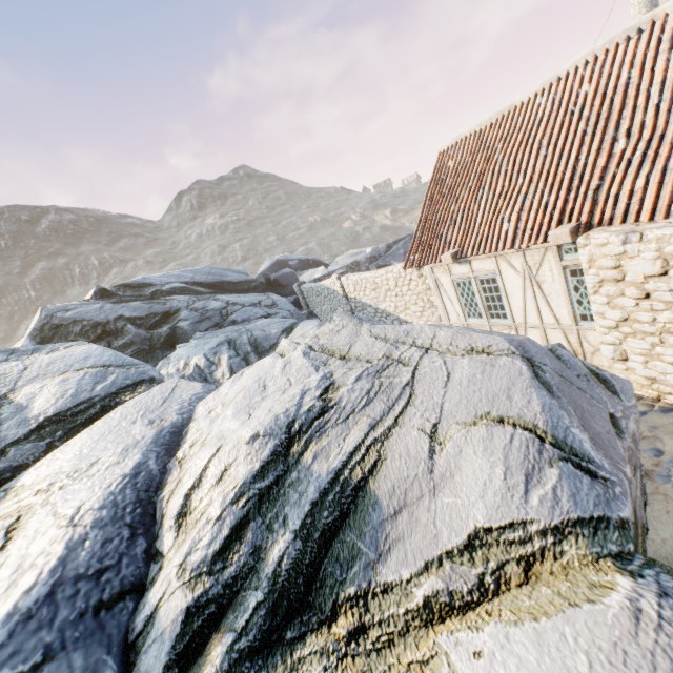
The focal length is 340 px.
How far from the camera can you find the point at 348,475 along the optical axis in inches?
124

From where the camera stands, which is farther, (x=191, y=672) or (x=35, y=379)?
(x=35, y=379)

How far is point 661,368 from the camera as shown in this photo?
18.1ft

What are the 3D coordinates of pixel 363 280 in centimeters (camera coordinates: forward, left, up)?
(1434, -114, 240)

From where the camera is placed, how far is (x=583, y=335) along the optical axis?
23.1 ft

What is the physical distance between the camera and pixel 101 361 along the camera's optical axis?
9.19 meters

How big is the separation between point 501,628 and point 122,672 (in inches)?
112

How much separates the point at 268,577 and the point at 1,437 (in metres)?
6.86

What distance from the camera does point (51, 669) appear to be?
2.52 m

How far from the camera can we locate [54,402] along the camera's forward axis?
24.2 feet

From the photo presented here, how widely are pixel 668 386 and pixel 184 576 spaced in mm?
7394

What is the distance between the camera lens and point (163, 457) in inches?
182

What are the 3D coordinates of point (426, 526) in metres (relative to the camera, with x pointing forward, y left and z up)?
(2.59, -0.69, -1.46)

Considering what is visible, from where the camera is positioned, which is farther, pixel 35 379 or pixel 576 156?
pixel 35 379

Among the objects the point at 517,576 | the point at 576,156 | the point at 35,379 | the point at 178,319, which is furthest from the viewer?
the point at 178,319

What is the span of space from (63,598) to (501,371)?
4.47 metres

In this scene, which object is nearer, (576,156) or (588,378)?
(588,378)

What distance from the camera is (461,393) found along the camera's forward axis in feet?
11.0

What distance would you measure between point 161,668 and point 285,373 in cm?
303

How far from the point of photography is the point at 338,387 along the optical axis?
405 centimetres

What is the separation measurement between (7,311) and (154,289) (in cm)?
6862

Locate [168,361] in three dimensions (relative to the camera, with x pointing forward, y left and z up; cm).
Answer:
(1205, 601, -89)

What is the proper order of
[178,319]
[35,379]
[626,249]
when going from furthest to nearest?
[178,319] → [35,379] → [626,249]
